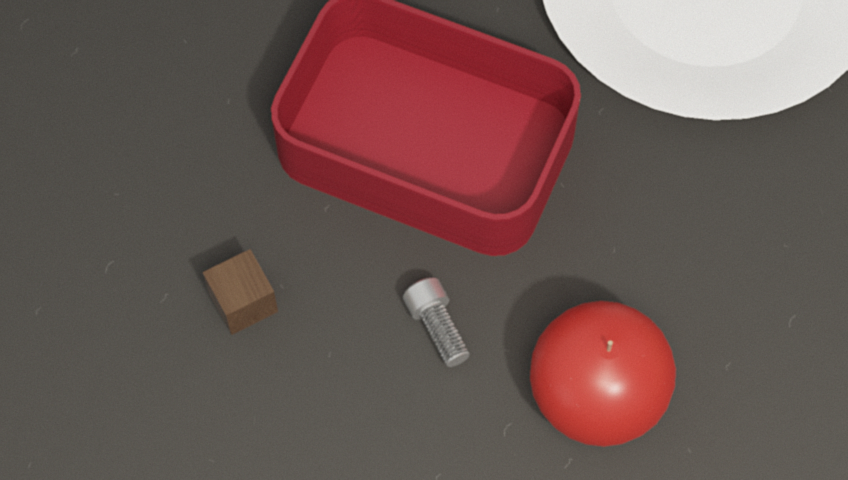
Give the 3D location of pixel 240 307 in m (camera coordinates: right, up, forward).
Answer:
(-0.109, -0.040, 1.057)

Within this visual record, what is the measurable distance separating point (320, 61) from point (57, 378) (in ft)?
0.866

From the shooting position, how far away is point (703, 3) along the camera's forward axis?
1.178 meters

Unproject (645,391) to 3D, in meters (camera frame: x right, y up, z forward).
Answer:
(0.125, -0.085, 0.997)

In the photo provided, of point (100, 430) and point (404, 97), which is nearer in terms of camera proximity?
point (100, 430)

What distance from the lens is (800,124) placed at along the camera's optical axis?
114.4cm

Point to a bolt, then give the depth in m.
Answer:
(436, 318), 1.068 m

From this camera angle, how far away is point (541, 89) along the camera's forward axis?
1.136 m

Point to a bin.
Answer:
(426,122)

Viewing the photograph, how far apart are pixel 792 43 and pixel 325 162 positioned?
0.322 meters

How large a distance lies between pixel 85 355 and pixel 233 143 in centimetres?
16.8

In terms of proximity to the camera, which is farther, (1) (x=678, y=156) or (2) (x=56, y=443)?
(1) (x=678, y=156)

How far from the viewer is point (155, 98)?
3.785ft

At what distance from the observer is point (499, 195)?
3.675 feet

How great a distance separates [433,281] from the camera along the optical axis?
3.525 ft

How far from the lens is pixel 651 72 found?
1.148 meters

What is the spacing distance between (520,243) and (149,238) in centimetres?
23.2

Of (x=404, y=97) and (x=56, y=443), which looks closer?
(x=56, y=443)

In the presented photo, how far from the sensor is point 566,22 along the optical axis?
1156 millimetres
